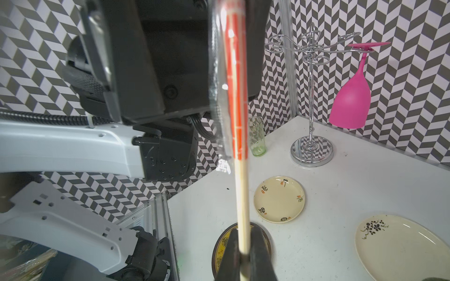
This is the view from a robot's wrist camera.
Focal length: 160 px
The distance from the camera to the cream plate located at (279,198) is 48.3 centimetres.
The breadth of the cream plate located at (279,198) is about 14.8 centimetres.
